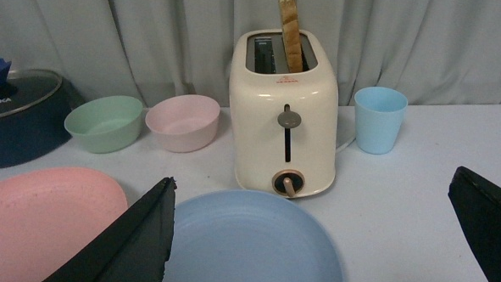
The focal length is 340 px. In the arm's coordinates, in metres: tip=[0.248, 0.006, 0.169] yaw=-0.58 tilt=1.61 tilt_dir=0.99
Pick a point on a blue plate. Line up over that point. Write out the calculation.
Blue plate: at (250, 247)
Where the gripper would land: below the picture
Error right in the picture ≈ -0.040 m
Error up in the picture ≈ 0.177 m
Picture right, in the arm's axes = (cos(yaw), sin(yaw)) = (cos(-0.58), sin(-0.58)) = (0.836, -0.548)
Picture up, in the arm's axes = (-sin(yaw), cos(yaw)) = (0.548, 0.836)
Move = error right × picture right + error up × picture up = -0.040 × (0.836, -0.548) + 0.177 × (0.548, 0.836) = (0.064, 0.170) m
Target = tip + move = (0.248, 0.006) + (0.064, 0.170) = (0.312, 0.176) m
Length of the move = √(0.064² + 0.170²) = 0.182 m
Lined up to begin with (within 0.02 m)? 0.182 ≥ 0.02, so no
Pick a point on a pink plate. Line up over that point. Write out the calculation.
Pink plate: at (52, 227)
Where the gripper would land: below the picture
Error right in the picture ≈ -0.281 m
Error up in the picture ≈ 0.207 m
Picture right, in the arm's axes = (cos(yaw), sin(yaw)) = (cos(-0.58), sin(-0.58)) = (0.836, -0.548)
Picture up, in the arm's axes = (-sin(yaw), cos(yaw)) = (0.548, 0.836)
Move = error right × picture right + error up × picture up = -0.281 × (0.836, -0.548) + 0.207 × (0.548, 0.836) = (-0.121, 0.327) m
Target = tip + move = (0.248, 0.006) + (-0.121, 0.327) = (0.127, 0.333) m
Length of the move = √((-0.121)² + 0.327²) = 0.349 m
Lined up to begin with (within 0.02 m)? 0.349 ≥ 0.02, so no
